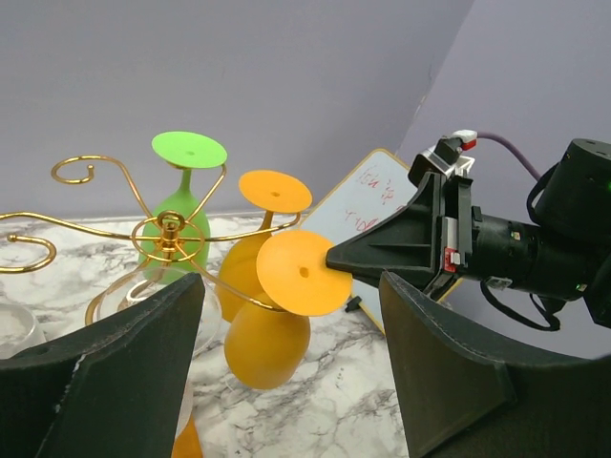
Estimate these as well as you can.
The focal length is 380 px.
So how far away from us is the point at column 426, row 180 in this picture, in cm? 31.9cm
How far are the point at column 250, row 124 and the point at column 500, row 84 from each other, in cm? 53.8cm
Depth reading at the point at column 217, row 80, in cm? 67.0cm
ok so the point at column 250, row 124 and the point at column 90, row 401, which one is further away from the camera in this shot The point at column 250, row 124
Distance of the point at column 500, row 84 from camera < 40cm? No
